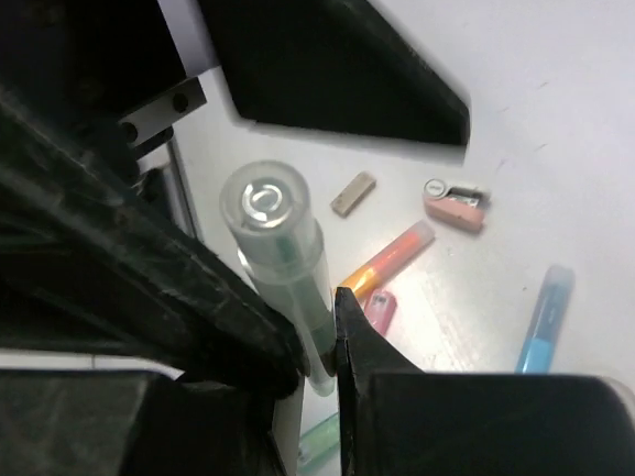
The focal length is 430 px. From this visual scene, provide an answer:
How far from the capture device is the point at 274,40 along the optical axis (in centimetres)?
11.5

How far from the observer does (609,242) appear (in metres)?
0.38

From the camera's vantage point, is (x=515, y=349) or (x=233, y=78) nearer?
(x=233, y=78)

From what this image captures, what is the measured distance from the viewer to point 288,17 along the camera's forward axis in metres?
0.11

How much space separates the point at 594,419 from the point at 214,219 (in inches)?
20.33

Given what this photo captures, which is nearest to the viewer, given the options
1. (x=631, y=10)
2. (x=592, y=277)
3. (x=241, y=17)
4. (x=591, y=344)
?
(x=241, y=17)

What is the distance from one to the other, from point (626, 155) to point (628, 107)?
2.47 inches

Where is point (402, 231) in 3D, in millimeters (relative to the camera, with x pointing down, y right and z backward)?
(-7, 88, -446)

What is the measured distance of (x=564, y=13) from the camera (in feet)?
1.69

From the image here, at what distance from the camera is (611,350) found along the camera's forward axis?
34.2cm

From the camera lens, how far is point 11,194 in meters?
0.05

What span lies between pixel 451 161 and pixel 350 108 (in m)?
0.38

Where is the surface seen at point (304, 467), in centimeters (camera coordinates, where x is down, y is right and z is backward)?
(19.8, -1.1, -36.9)

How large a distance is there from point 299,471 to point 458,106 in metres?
0.36

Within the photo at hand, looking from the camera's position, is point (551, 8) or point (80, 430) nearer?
point (80, 430)

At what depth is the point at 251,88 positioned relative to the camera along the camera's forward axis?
0.430 ft

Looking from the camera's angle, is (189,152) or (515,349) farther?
(189,152)

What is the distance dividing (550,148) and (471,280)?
17.0 cm

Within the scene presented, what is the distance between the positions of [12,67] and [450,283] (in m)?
0.37

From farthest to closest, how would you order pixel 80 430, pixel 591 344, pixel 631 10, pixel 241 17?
1. pixel 631 10
2. pixel 591 344
3. pixel 241 17
4. pixel 80 430

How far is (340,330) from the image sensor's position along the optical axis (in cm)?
10.3

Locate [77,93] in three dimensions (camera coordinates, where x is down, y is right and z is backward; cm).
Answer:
(-3.7, -6.2, -11.4)

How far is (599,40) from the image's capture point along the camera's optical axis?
0.48 m
